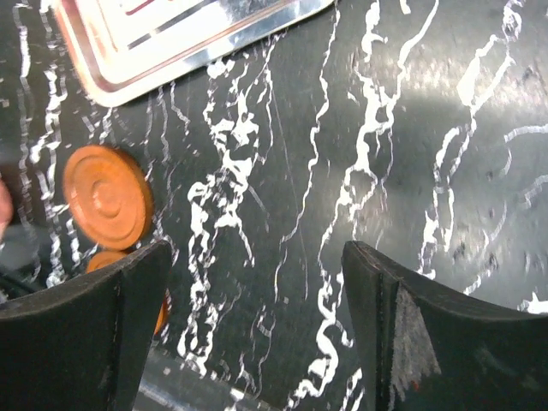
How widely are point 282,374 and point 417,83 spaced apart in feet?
0.933

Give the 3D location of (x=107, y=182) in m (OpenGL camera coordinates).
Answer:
(-0.168, 0.026, -0.337)

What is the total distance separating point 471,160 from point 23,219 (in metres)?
0.492

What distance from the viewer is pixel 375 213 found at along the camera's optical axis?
254mm

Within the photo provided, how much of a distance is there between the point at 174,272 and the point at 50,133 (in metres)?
0.202

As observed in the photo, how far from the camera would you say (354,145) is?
0.245 metres

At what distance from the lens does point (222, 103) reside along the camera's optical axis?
0.275m

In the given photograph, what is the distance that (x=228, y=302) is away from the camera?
332 mm

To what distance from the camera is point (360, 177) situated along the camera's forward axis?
25.0cm

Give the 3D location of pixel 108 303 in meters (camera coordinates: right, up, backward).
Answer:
(-0.042, -0.024, -0.084)

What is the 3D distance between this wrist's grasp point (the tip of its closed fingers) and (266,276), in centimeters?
16.3

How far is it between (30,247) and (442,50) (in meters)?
0.500

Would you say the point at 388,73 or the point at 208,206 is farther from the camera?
the point at 208,206

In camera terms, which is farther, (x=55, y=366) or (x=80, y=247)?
(x=80, y=247)

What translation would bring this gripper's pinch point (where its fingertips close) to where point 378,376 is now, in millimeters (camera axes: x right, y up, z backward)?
(37, -30, 56)

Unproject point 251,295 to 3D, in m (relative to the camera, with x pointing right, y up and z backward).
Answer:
(-0.022, -0.082, -0.319)

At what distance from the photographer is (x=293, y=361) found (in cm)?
32.2

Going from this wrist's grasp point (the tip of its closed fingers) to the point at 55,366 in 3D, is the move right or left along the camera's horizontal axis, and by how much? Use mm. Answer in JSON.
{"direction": "left", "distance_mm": 33}

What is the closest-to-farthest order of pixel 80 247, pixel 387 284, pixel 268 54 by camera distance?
pixel 387 284, pixel 268 54, pixel 80 247

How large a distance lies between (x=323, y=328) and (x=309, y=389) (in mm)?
74

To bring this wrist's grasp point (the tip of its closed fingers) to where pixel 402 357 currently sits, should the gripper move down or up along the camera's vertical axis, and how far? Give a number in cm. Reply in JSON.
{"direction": "down", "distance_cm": 1.8}

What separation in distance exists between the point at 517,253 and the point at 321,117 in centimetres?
16.4

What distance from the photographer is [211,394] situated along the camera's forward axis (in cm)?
38.2

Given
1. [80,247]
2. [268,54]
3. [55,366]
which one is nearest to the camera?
[55,366]

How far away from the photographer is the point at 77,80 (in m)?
0.325

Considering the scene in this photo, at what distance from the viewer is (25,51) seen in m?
0.340

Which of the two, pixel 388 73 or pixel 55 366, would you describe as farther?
pixel 388 73
